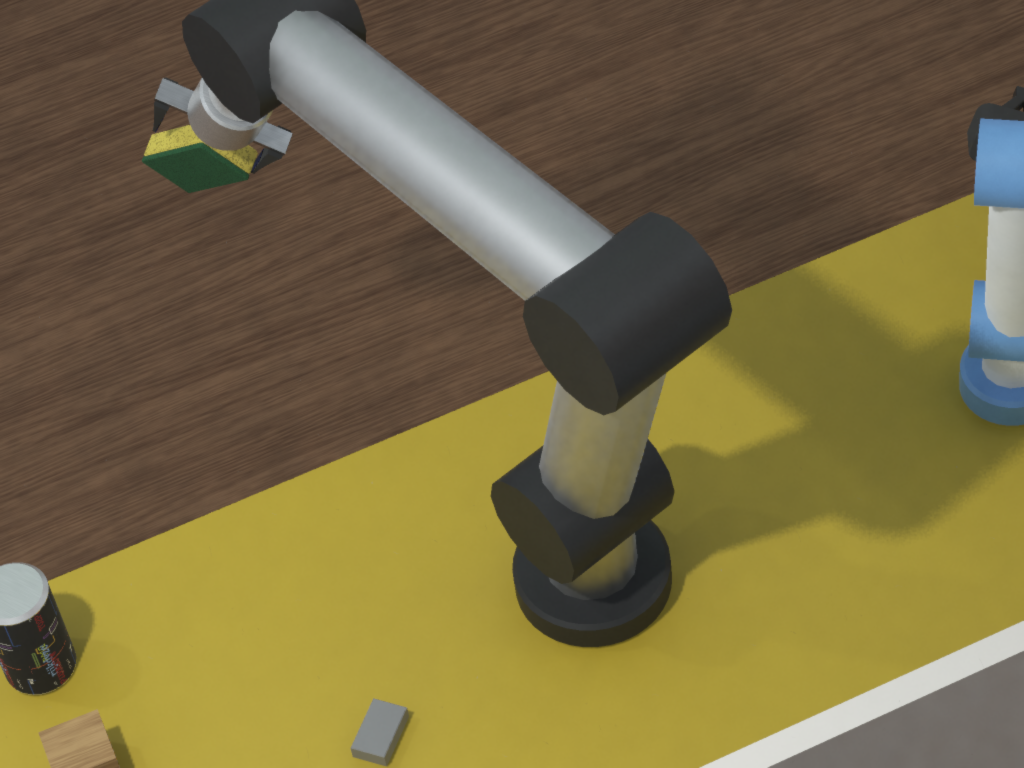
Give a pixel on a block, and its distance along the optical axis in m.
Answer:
(379, 732), 2.471 m

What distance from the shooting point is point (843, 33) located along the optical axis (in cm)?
394.7

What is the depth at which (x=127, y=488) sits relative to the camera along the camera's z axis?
11.723ft

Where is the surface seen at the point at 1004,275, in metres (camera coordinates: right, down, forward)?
(0.427, -0.094, 2.454)

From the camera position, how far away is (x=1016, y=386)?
2.613 m

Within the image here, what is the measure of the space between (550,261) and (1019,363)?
61.0cm

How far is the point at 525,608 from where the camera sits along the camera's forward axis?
2531 mm

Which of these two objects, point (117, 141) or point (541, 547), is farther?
point (117, 141)

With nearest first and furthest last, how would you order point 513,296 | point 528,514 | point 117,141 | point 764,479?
point 528,514 → point 764,479 → point 513,296 → point 117,141

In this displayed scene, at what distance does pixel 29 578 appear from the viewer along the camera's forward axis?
2.478 metres

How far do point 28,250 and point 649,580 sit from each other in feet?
5.157

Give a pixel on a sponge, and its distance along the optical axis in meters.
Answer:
(196, 160), 2.696 meters

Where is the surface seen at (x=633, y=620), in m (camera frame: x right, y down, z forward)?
(0.107, 0.209, 2.504)

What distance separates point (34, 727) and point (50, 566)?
0.996 meters

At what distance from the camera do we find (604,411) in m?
2.152

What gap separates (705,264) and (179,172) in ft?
2.529

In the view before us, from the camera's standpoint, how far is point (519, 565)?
2.544 meters

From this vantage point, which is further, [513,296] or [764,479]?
[513,296]

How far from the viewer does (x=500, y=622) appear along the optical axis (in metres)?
2.550
